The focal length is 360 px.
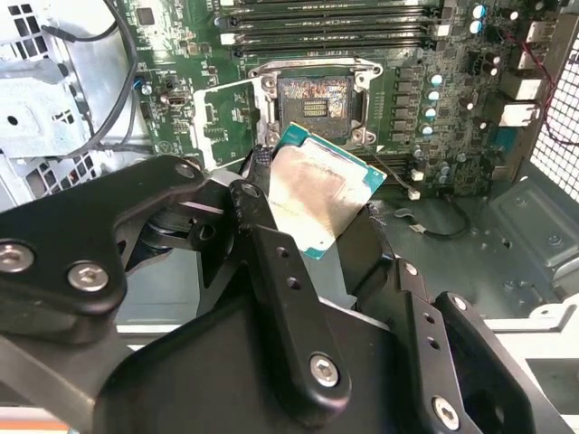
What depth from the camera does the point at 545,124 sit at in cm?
25.4

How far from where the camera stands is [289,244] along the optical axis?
9.2 centimetres

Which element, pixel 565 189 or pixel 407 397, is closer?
pixel 407 397

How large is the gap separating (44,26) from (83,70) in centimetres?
3.8

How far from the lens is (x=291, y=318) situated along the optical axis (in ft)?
0.225

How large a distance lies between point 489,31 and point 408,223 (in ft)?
0.515

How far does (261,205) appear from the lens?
0.356 feet

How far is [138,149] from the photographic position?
1.084 feet

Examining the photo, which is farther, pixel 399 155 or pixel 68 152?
pixel 399 155

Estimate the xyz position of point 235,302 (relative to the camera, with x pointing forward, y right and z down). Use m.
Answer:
(0.077, -0.011, 0.019)

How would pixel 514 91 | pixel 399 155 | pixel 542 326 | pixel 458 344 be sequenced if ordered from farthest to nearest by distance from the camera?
pixel 399 155, pixel 514 91, pixel 542 326, pixel 458 344

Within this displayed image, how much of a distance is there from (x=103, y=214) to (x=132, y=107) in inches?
10.50

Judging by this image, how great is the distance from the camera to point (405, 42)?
0.854 ft

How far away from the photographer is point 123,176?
88mm

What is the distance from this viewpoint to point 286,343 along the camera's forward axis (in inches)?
2.50

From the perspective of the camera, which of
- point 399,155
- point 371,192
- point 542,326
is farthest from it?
point 399,155

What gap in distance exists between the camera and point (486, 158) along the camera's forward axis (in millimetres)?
306

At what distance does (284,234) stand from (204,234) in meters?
0.028

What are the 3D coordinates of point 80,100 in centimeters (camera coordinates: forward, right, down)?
(30.4, -17.7, -9.8)

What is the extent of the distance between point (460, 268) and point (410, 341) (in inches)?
8.33

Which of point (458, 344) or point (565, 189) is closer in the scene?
point (458, 344)

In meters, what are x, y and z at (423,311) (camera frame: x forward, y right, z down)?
(0.094, 0.036, 0.025)

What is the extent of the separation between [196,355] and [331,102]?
0.255 metres
